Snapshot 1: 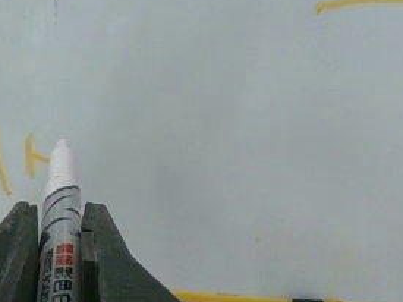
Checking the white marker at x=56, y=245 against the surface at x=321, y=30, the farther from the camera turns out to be the surface at x=321, y=30.
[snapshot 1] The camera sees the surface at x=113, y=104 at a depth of 0.243 metres.
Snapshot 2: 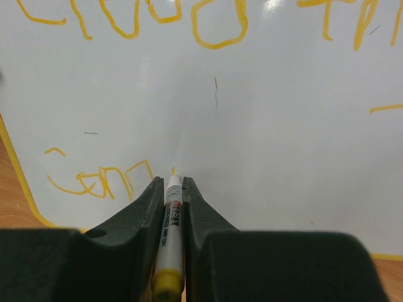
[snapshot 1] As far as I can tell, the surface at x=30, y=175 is 0.257 metres from the camera.
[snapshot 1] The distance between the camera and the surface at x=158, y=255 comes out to 0.275 metres.
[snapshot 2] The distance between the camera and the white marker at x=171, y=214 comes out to 0.110 metres.
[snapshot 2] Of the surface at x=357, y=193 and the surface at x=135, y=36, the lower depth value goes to the surface at x=135, y=36.
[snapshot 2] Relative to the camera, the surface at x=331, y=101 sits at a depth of 0.164 metres.
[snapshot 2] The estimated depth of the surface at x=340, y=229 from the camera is 0.219 metres.
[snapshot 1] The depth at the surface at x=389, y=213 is 0.267 metres.
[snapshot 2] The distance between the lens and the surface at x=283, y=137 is 0.179 metres.
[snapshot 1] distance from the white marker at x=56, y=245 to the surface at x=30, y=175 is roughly 0.139 metres
